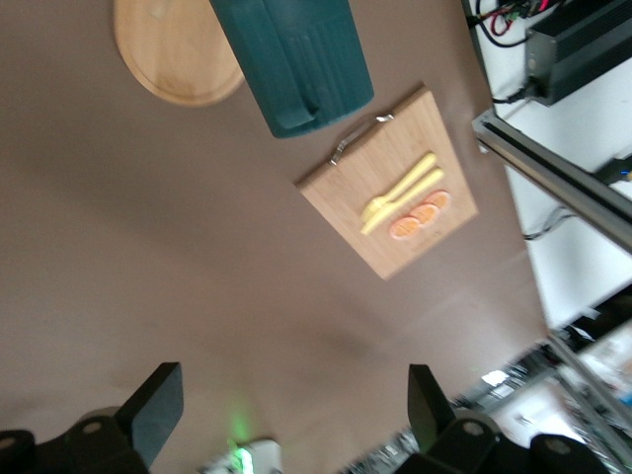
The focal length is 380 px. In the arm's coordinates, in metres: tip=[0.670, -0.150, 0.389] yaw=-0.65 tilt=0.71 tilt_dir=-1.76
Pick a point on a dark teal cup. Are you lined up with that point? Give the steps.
Dark teal cup: pixel (297, 48)
Spot straight below the gripper: (186, 94)
Gap right in the image ~ 0.051 m
Gap up in the image ~ 0.099 m
Image right, in the arm's axes = (cos(yaw), sin(yaw)) = (cos(-0.65), sin(-0.65)) = (0.796, -0.605)
Image up, in the arm's axes = (-sin(yaw), cos(yaw)) = (0.605, 0.796)
Move = gap right * image right + gap up * image up = 0.051 * (0.796, -0.605) + 0.099 * (0.605, 0.796) = (0.100, 0.048) m
New position = tip + move = (0.670, -0.150) + (0.100, 0.048) = (0.770, -0.102) m
Distance to move = sqrt(0.100**2 + 0.048**2) = 0.111 m
Lined up (within 0.02 m)? 0.111 >= 0.02, so no
